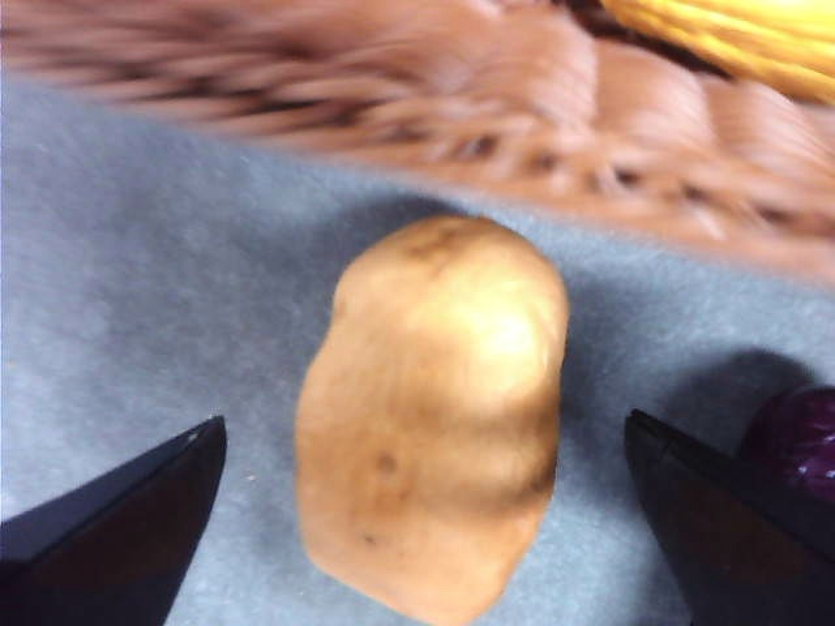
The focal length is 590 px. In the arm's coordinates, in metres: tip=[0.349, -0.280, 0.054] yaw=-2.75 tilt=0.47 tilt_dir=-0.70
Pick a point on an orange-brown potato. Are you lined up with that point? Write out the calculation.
Orange-brown potato: pixel (436, 406)
Spot straight below the gripper: (427, 433)
Error right in the image ≈ 0.006 m
Error up in the image ≈ 0.008 m
Image right, in the arm's axes = (cos(yaw), sin(yaw)) = (cos(-2.75), sin(-2.75)) = (-0.924, -0.382)
Image up, in the arm's axes = (-sin(yaw), cos(yaw)) = (0.382, -0.924)
Move = error right × image right + error up × image up = 0.006 × (-0.924, -0.382) + 0.008 × (0.382, -0.924) = (-0.002, -0.010) m
New position = tip + move = (0.349, -0.280) + (-0.002, -0.010) = (0.347, -0.290) m
Distance to move = √((-0.002)² + (-0.010)²) = 0.010 m
Lined up (within 0.02 m)? 0.010 < 0.02, so yes
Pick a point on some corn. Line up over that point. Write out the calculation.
Corn: pixel (729, 31)
Spot straight below the gripper: (427, 433)
Error right in the image ≈ 0.071 m
Error up in the image ≈ 0.095 m
Image right, in the arm's axes = (cos(yaw), sin(yaw)) = (cos(-2.75), sin(-2.75)) = (-0.924, -0.382)
Image up, in the arm's axes = (-sin(yaw), cos(yaw)) = (0.382, -0.924)
Move = error right × image right + error up × image up = 0.071 × (-0.924, -0.382) + 0.095 × (0.382, -0.924) = (-0.029, -0.115) m
New position = tip + move = (0.349, -0.280) + (-0.029, -0.115) = (0.320, -0.395) m
Distance to move = √((-0.029)² + (-0.115)²) = 0.119 m
Lined up before moving (within 0.02 m)? 0.119 ≥ 0.02, so no
